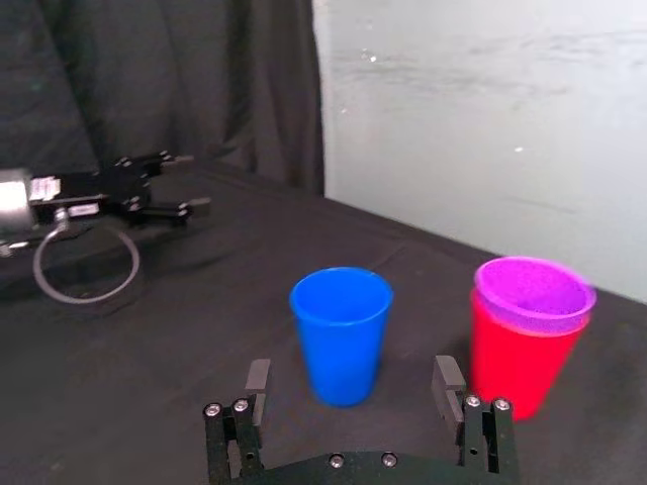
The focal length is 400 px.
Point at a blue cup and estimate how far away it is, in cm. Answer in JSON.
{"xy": [341, 334], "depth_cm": 23.5}
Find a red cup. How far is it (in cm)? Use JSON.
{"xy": [521, 362], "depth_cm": 23.1}
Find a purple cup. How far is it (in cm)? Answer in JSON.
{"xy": [533, 293], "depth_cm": 26.9}
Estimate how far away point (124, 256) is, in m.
0.483
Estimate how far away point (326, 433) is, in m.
0.261
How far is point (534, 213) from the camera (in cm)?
69.2
